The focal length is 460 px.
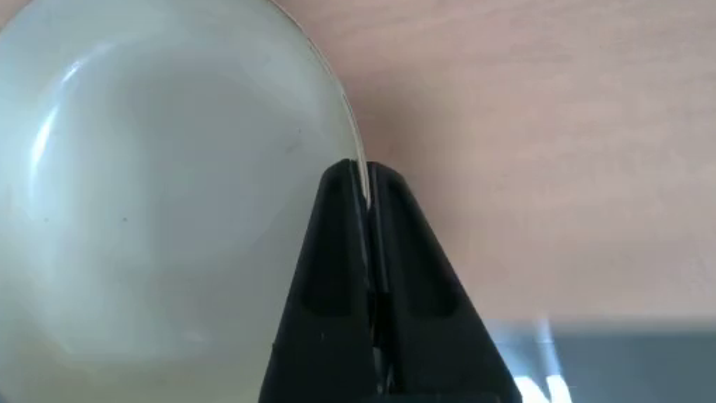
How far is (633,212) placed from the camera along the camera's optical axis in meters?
0.157

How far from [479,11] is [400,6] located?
2.8 centimetres

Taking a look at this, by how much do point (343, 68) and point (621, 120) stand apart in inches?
3.84

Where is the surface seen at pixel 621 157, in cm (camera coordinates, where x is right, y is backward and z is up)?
(8.7, -15.8, 1.5)

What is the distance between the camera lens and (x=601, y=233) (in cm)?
15.9

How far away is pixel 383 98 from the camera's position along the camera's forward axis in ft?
0.560

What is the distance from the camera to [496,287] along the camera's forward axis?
0.164 m

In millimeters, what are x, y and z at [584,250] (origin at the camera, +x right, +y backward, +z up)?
(76, -159, -16)

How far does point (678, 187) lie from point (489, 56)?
7.5 cm

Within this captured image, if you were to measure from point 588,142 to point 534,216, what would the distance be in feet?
0.101

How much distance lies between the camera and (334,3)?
17.4cm

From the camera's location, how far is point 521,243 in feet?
0.533

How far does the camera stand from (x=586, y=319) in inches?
6.32

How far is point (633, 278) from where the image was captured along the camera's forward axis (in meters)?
0.157

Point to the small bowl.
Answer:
(134, 160)
